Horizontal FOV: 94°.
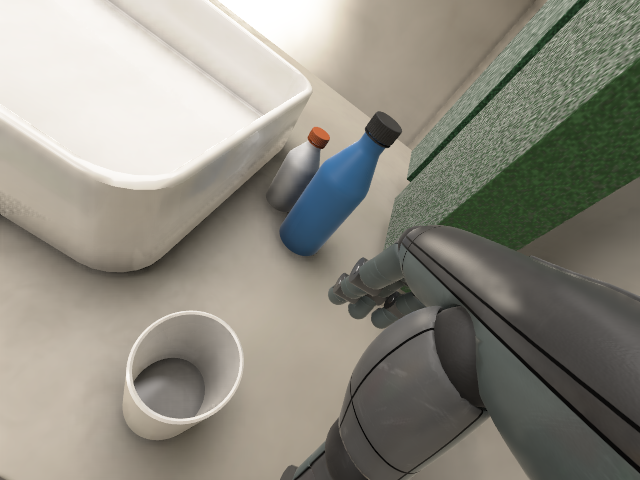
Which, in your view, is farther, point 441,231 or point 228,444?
point 228,444

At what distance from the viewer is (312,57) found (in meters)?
2.062

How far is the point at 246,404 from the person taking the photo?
0.293m

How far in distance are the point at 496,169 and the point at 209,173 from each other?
29.8 cm

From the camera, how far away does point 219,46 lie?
1.792 ft

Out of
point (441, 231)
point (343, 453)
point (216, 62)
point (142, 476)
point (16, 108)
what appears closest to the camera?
point (343, 453)

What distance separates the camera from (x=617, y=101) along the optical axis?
24.7 cm

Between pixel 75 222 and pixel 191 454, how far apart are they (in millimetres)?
215

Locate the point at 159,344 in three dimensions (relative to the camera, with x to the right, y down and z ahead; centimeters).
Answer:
(-12.9, 8.4, 24.0)

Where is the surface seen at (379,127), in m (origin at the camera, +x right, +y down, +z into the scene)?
(0.063, -0.120, 0.319)

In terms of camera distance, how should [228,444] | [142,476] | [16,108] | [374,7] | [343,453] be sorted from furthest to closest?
[374,7]
[16,108]
[228,444]
[142,476]
[343,453]

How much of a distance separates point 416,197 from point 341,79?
1910 mm

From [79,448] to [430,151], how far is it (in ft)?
2.065

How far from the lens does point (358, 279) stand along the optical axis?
0.610 feet

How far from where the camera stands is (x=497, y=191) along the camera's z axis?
31.8cm

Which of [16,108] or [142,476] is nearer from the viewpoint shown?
[142,476]

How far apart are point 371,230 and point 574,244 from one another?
12.95 inches

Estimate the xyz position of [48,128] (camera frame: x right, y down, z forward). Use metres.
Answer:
(-0.309, -0.127, 0.342)

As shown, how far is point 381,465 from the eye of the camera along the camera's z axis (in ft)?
0.289

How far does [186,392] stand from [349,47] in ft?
7.278

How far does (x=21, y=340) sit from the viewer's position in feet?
0.782

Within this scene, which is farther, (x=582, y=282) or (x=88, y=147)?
(x=88, y=147)

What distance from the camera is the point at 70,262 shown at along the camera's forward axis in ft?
0.947
